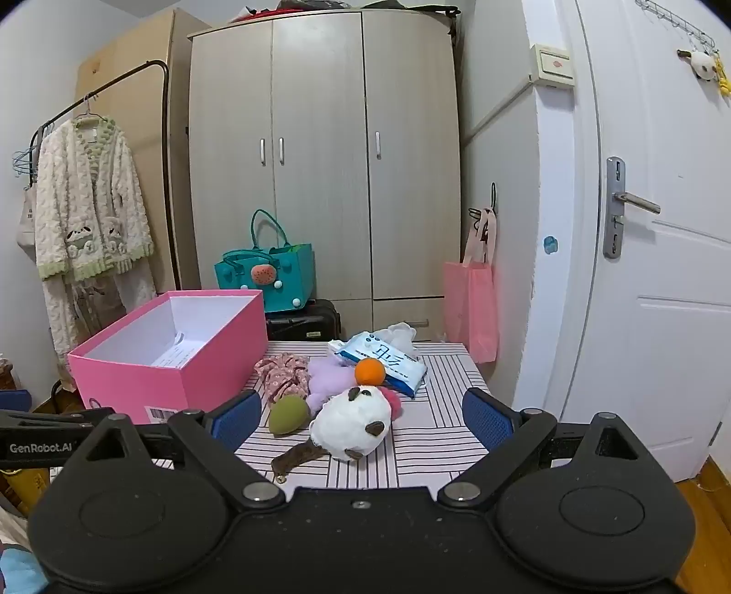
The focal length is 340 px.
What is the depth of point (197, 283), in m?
1.370
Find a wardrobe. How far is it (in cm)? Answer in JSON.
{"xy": [319, 160], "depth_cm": 111.8}
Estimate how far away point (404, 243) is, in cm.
123.4
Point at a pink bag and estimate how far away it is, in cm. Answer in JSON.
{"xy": [470, 306], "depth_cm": 85.6}
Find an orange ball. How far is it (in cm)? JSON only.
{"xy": [370, 371], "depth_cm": 41.9}
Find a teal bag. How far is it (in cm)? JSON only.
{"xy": [270, 273], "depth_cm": 104.2}
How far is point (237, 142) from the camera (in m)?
1.078
